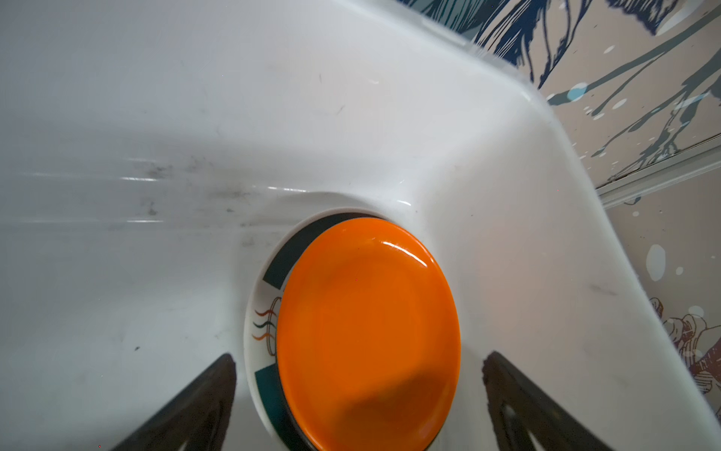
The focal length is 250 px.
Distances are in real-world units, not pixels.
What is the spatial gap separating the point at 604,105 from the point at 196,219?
44.3 cm

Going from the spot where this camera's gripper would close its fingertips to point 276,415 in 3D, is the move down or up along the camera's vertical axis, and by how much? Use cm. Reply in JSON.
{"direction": "down", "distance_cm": 5.5}

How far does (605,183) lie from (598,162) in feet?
0.482

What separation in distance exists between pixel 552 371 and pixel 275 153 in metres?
0.246

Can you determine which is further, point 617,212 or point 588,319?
point 617,212

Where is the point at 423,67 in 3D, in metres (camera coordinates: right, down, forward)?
(0.038, -0.085, 0.152)

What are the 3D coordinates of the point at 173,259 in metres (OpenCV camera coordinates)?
(-0.123, 0.024, 0.167)

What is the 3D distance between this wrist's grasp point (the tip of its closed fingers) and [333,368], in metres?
0.083

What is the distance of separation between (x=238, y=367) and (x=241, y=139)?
0.455ft

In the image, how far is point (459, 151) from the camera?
0.225 meters

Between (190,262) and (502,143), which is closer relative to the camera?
(190,262)

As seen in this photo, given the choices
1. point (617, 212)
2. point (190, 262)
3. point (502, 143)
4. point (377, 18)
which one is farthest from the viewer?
point (617, 212)

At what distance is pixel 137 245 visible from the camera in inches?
6.36

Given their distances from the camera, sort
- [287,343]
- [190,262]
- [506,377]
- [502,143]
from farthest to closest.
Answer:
[502,143], [190,262], [287,343], [506,377]

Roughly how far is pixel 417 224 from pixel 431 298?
0.284ft

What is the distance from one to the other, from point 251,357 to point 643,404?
0.225 metres

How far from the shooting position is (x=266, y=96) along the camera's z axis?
14.6cm

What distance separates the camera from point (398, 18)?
0.130 meters

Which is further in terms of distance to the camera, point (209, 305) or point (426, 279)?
point (426, 279)

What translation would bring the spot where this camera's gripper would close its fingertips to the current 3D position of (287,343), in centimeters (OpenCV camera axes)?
(-4.1, 1.7, 5.6)

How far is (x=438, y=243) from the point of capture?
0.859 ft

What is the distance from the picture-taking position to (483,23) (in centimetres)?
17.9

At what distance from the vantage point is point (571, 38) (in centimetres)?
20.8

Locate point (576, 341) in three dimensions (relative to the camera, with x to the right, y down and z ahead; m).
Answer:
(0.144, 0.075, 0.166)

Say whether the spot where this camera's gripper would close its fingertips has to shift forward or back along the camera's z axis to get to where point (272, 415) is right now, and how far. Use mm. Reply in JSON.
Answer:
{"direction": "forward", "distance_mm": 53}

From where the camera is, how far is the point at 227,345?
0.164 meters

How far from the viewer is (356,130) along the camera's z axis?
0.604ft
